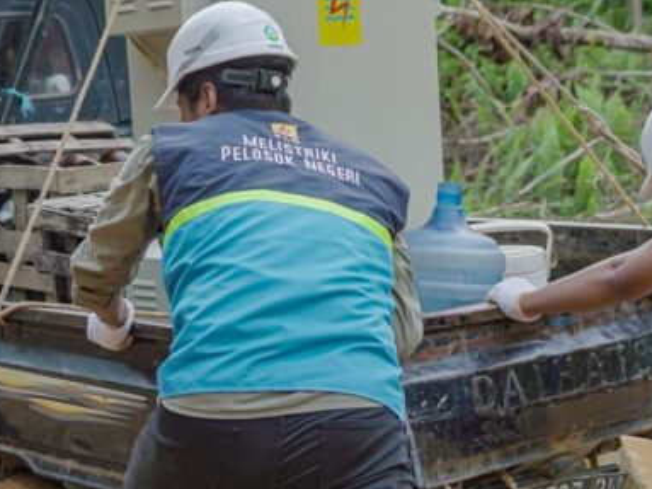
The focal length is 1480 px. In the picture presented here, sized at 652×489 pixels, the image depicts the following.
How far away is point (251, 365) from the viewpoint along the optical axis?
9.11ft

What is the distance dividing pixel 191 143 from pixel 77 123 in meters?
2.51

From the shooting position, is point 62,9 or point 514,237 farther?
point 62,9

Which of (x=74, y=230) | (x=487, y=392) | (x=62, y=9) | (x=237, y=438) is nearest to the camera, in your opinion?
(x=237, y=438)

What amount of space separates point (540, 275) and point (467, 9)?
7.30 meters

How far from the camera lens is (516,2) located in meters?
12.2

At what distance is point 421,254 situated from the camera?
399cm

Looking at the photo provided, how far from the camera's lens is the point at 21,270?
458cm

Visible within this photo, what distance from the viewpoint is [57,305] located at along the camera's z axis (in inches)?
146

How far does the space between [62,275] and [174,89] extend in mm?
1356

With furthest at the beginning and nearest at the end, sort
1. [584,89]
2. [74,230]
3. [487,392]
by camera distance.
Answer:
[584,89] → [74,230] → [487,392]

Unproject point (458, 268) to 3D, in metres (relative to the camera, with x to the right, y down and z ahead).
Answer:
(0.35, 0.06, 3.92)

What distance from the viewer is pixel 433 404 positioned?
340cm

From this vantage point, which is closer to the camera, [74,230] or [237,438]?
[237,438]

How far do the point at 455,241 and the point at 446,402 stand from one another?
0.65 m

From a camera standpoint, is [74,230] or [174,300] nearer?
[174,300]

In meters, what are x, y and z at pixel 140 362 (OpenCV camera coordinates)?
(-0.44, 0.28, 3.45)

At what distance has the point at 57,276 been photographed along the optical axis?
4406 millimetres

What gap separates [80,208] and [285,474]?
1.71 m

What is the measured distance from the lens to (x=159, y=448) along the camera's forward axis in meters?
2.91

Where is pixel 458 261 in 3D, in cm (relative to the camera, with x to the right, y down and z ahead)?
(35, 5, 391)

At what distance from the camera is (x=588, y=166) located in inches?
357

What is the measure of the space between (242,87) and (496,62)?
8.46 metres
